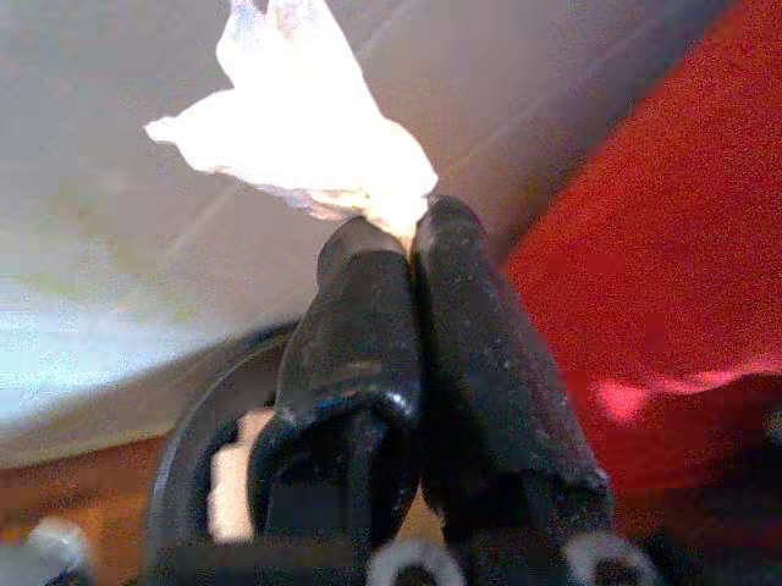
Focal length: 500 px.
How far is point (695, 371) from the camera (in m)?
0.234
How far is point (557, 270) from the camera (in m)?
0.263
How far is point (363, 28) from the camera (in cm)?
17.5
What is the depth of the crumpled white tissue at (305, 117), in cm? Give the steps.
Real size ≈ 3.4 cm
Endpoints: (275, 195), (341, 29)
Apparent size = √((341 - 275)² + (195 - 29)²) = 179 px
Depth = focal length · real size / apparent size = 500 · 3.4 / 179 = 9.5 cm
